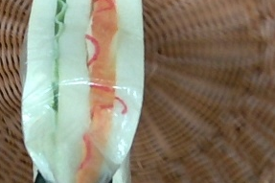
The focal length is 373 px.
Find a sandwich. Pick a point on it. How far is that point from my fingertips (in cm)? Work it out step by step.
Where the fingertips would meet: pixel (79, 173), depth ≈ 16.3 cm
Sandwich: pixel (82, 99), depth ≈ 15.6 cm
Forward = object depth − fingertip depth = 15.6 − 16.3 = -0.7 cm
Right of the fingertips ≈ 0.2 cm
Down from the fingertips ≈ -3.4 cm
Distance = √(forward² + right² + down²) = √((-0.7)² + 0.2² + (-3.4)²) = 3.5 cm
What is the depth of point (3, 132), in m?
0.301
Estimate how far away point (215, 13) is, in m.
0.257
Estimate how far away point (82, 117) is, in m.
0.152
